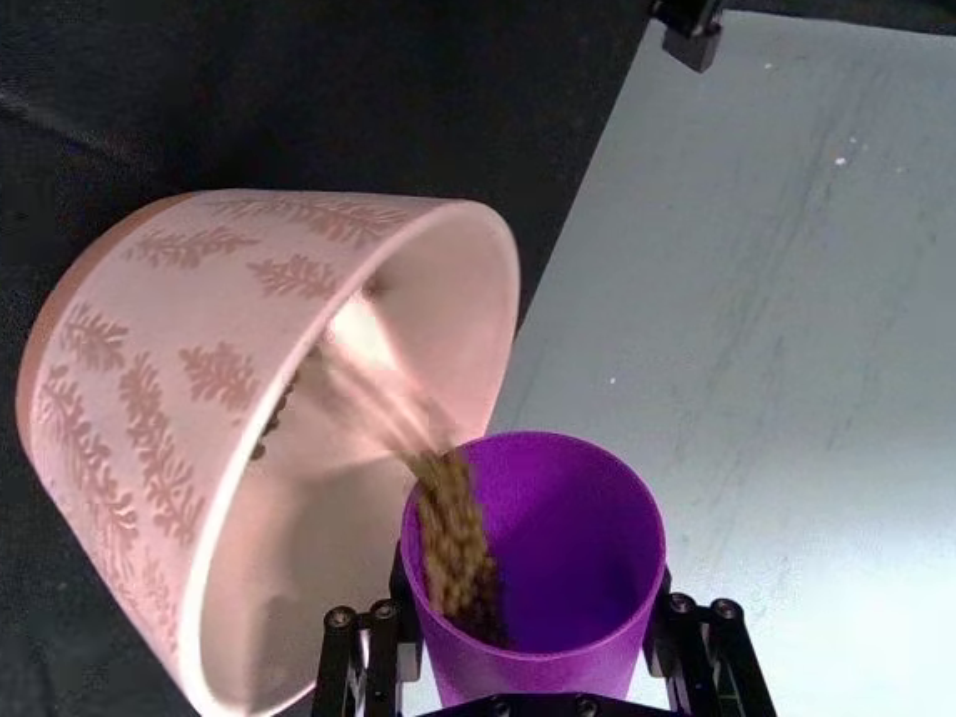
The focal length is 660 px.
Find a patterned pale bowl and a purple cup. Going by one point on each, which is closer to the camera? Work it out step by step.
Patterned pale bowl: at (176, 332), depth ≈ 12.6 cm
Purple cup: at (573, 521), depth ≈ 16.4 cm
Comparison: 12.6 < 16.4
Answer: patterned pale bowl
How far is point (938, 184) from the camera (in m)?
0.69
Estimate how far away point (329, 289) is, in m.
0.12
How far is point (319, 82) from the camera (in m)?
0.21
